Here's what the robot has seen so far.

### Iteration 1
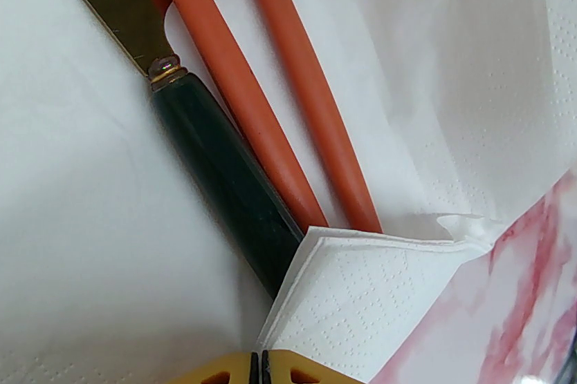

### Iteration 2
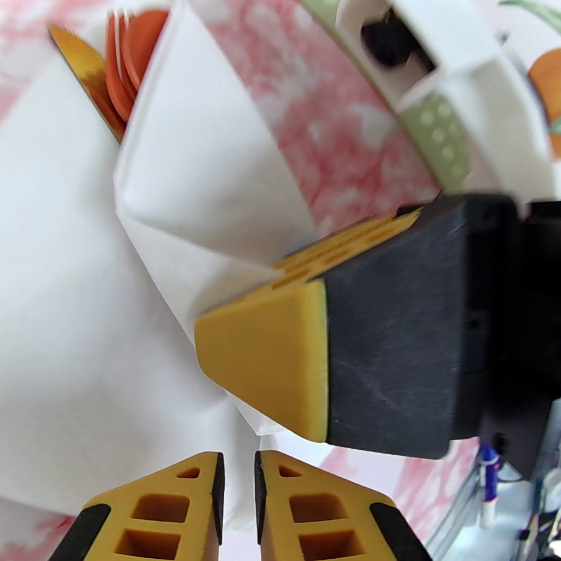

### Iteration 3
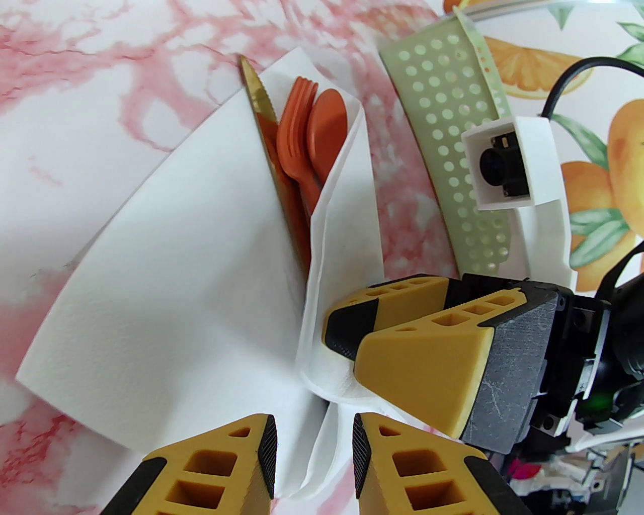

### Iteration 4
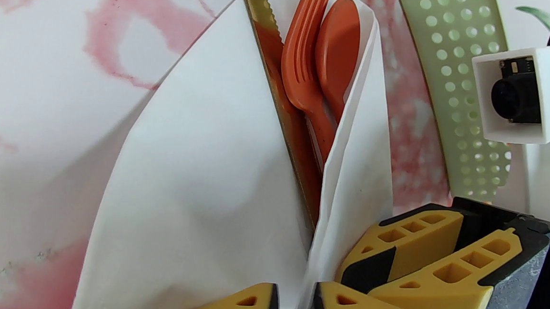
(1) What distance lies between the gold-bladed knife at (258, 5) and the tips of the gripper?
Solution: approximately 9.5 centimeters
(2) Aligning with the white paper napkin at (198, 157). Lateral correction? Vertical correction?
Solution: 2.2 centimeters to the left, then 3.7 centimeters up
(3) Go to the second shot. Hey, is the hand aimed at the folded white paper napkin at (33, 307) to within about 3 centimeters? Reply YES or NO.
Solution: NO
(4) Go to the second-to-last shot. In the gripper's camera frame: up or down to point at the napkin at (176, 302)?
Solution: up
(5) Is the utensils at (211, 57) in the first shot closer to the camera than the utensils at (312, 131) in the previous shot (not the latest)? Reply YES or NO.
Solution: YES
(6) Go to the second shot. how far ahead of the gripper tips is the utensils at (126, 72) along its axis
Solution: approximately 7.6 centimeters
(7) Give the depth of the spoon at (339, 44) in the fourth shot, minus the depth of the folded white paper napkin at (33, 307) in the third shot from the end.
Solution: 2.9 centimeters
